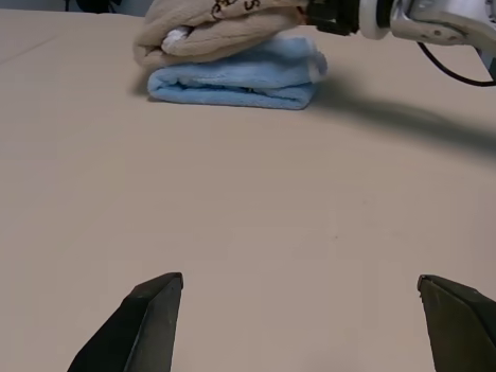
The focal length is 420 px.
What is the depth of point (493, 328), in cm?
8.5
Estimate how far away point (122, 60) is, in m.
0.510
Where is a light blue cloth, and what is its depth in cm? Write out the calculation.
Position in the image: (273, 74)
Endpoints: (154, 73), (324, 73)
Apparent span = 324 − 154 = 170 px
True span ≈ 16.9 cm
Depth = focal length × true span / apparent span = 420 × 16.9 / 170 = 41.8 cm
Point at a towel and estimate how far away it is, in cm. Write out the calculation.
Position in the image: (226, 21)
Endpoints: (140, 31), (280, 31)
Apparent span = 280 − 140 = 140 px
True span ≈ 13.3 cm
Depth = focal length × true span / apparent span = 420 × 13.3 / 140 = 39.9 cm
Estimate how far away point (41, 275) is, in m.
0.224
